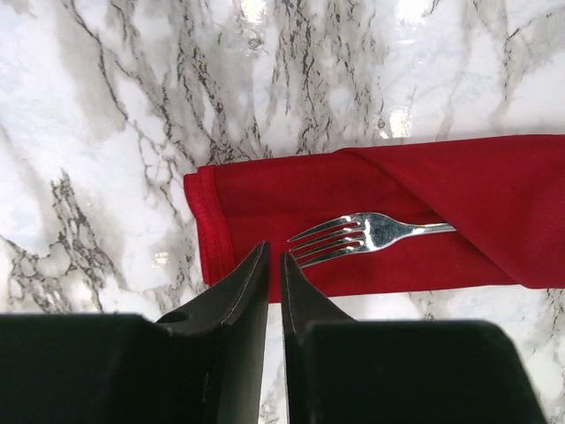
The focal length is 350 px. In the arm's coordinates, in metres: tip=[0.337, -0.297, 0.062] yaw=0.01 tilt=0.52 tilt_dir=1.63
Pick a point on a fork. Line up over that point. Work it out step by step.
Fork: pixel (364, 231)
Spot straight below the gripper: (274, 231)
Gap right in the image ≈ 0.047 m
Gap up in the image ≈ -0.001 m
Image right, in the arm's axes = (cos(yaw), sin(yaw)) = (cos(0.01), sin(0.01)) = (1.000, 0.010)
Image up, in the arm's axes = (-sin(yaw), cos(yaw)) = (-0.010, 1.000)
Move = gap right × image right + gap up × image up = 0.047 × (1.000, 0.010) + (-0.001) × (-0.010, 1.000) = (0.047, -0.001) m
New position = tip + move = (0.337, -0.297) + (0.047, -0.001) = (0.384, -0.298) m
Length of the move = √(0.047² + (-0.001)²) = 0.047 m
Lined up already (within 0.02 m)? 0.047 ≥ 0.02, so no
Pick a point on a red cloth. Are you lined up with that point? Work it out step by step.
Red cloth: pixel (497, 187)
Spot straight below the gripper: (274, 231)
Gap right in the image ≈ 0.106 m
Gap up in the image ≈ 0.025 m
Image right, in the arm's axes = (cos(yaw), sin(yaw)) = (cos(0.01), sin(0.01)) = (1.000, 0.010)
Image up, in the arm's axes = (-sin(yaw), cos(yaw)) = (-0.010, 1.000)
Move = gap right × image right + gap up × image up = 0.106 × (1.000, 0.010) + 0.025 × (-0.010, 1.000) = (0.106, 0.026) m
New position = tip + move = (0.337, -0.297) + (0.106, 0.026) = (0.443, -0.271) m
Length of the move = √(0.106² + 0.026²) = 0.109 m
Lined up (within 0.02 m)? 0.109 ≥ 0.02, so no
